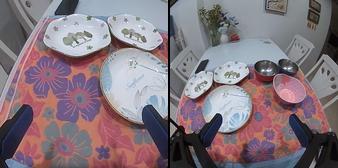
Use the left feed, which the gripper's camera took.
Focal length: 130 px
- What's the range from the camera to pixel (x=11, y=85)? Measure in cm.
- About 29 cm.
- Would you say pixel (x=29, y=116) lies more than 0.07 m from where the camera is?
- yes
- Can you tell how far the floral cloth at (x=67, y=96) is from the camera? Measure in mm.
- Approximately 280 mm.
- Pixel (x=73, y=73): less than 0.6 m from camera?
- yes
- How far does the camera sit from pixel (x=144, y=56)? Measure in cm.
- About 32 cm from the camera.
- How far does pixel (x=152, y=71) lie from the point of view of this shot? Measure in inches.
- I'd say 12 in.
